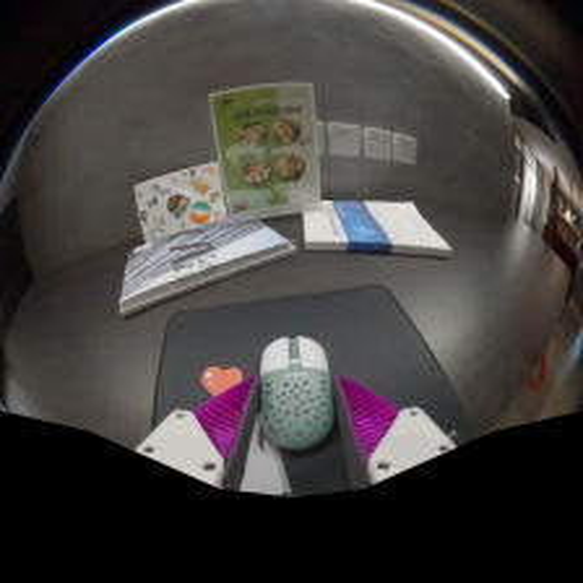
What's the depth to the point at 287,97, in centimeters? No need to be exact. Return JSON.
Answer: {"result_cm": 33}
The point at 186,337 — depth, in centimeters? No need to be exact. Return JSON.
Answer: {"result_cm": 24}
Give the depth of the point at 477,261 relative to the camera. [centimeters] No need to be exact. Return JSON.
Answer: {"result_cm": 38}
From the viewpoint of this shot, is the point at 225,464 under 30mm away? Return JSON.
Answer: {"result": false}
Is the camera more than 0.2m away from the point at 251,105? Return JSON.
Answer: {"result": true}
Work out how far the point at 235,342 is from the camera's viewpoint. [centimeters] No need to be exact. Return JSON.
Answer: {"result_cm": 24}
